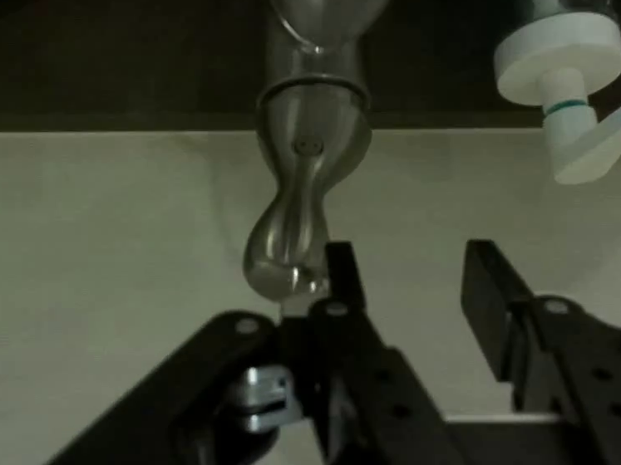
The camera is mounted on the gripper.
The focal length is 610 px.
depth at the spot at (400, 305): 37 cm
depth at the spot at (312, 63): 25 cm
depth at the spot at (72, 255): 37 cm
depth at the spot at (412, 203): 38 cm
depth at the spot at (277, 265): 19 cm
